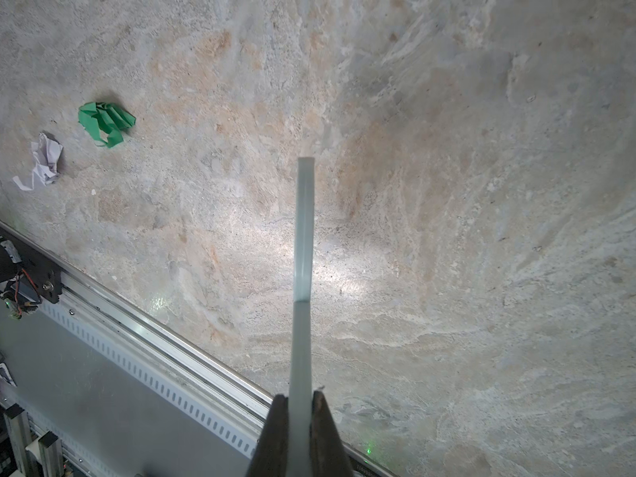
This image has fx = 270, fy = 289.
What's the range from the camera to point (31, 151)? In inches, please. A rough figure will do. Close to 12 in.
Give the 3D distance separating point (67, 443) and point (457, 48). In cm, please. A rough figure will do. Best guess: 96 cm.
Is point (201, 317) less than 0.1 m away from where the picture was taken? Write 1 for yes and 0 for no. 0
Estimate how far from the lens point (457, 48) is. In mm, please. Roughly 193 mm from the viewpoint.
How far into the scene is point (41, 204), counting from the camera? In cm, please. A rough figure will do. 34 cm or so.
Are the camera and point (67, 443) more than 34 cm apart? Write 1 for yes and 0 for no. 1
